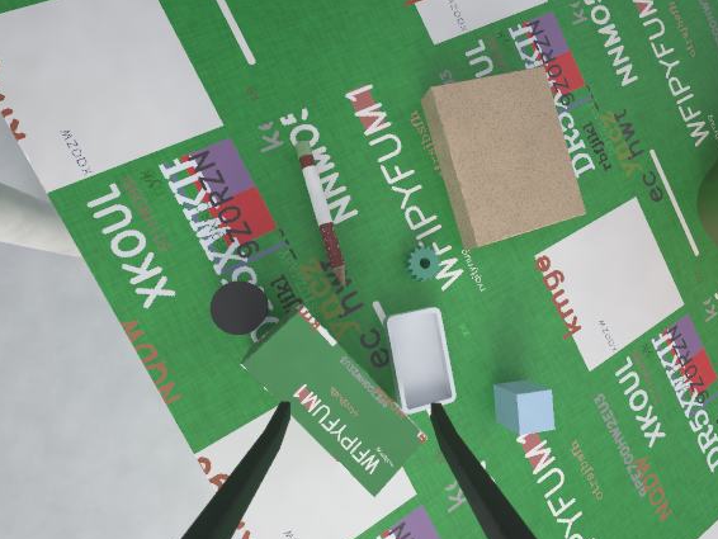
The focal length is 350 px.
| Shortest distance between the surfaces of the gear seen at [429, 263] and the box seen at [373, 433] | 83 mm |
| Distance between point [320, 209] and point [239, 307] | 97 mm |
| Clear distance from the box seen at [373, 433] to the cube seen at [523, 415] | 94 mm |
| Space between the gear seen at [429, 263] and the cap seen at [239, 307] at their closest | 115 mm |
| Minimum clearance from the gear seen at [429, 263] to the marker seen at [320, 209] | 52 mm |
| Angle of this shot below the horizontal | 77 degrees |
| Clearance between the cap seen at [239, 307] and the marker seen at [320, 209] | 55 mm |
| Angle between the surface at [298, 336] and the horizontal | 0 degrees |
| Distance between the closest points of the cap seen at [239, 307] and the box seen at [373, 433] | 8 mm |
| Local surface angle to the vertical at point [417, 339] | 90 degrees |
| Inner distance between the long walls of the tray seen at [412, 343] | 41 mm |
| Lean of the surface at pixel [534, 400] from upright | 90 degrees |
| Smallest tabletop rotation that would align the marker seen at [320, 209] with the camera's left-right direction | 73 degrees |
